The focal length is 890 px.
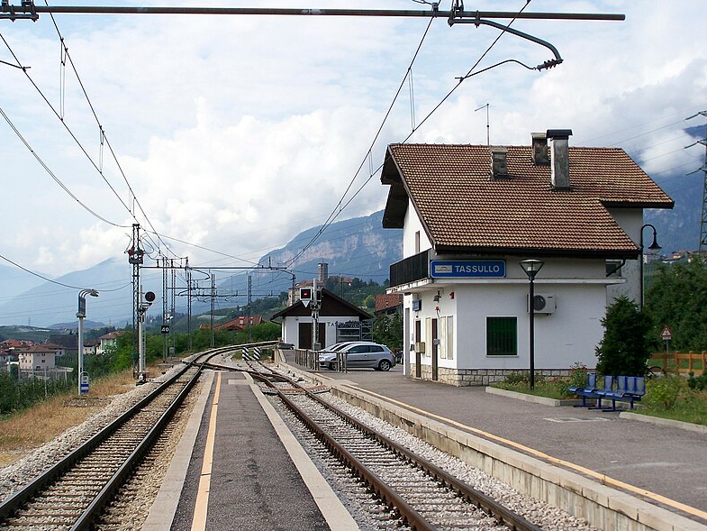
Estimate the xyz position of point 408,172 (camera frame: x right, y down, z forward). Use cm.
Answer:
(187, -316, 3046)

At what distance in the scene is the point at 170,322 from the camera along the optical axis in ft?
258

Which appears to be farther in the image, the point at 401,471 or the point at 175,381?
the point at 175,381

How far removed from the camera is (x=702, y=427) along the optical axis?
13414mm

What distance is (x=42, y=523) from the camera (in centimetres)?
926

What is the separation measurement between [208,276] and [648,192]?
5427 cm

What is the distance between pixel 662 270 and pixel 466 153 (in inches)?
1628

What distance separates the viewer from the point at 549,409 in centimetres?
1815

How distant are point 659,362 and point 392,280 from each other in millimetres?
13778

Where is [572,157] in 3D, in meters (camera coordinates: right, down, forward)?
(8.27, -4.08, 33.73)

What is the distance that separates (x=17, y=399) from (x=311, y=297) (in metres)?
13.5

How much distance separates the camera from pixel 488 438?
524 inches

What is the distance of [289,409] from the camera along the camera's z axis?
22.8 metres

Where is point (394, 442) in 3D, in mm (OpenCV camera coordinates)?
(678, 2952, 14931)

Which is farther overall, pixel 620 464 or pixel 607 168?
pixel 607 168

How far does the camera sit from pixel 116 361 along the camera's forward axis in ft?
226

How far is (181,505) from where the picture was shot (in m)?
9.78

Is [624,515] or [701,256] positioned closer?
[624,515]

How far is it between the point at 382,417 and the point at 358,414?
158cm

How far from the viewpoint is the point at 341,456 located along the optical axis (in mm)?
13789

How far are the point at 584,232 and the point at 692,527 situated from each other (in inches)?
831

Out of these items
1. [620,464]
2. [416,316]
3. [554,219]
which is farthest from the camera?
[416,316]

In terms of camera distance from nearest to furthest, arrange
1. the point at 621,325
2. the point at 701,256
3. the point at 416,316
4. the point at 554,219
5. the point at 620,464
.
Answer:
the point at 620,464, the point at 621,325, the point at 554,219, the point at 416,316, the point at 701,256
